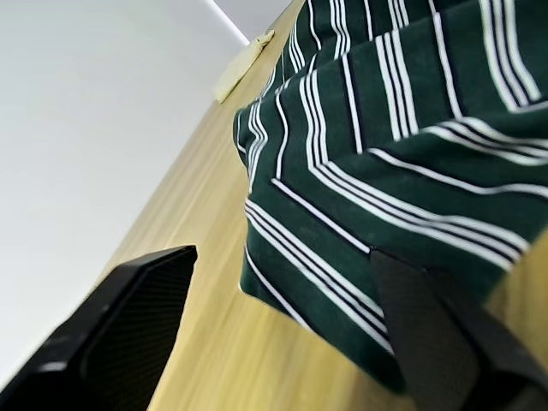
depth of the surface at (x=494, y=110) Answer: 11.9 cm.
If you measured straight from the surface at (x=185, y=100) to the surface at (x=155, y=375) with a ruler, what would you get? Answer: 76.1 cm.
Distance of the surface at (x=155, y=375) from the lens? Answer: 7.0 cm.
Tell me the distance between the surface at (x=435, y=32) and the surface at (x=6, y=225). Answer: 67.6 cm.
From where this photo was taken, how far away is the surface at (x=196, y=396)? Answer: 15.1 cm.
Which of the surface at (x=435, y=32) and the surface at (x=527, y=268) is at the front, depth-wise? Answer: The surface at (x=527, y=268).
